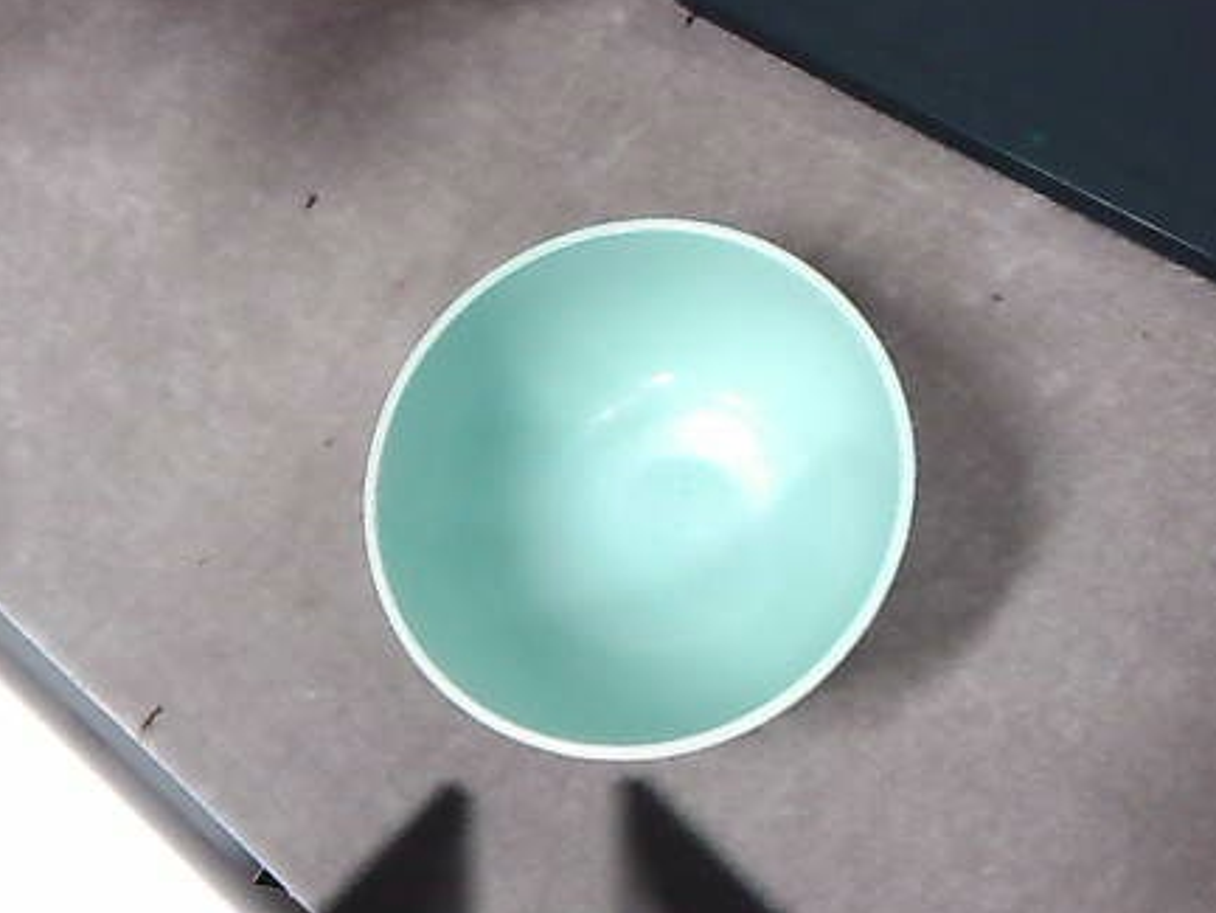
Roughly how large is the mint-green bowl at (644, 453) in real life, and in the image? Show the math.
Physical size ~ 12.2 cm
Edge pixels: (440, 688), (838, 290)
Apparent size = sqrt((838 - 440)**2 + (688 - 290)**2) = 563 px
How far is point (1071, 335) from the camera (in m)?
0.31
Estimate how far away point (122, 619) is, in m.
0.37
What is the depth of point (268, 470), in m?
0.37
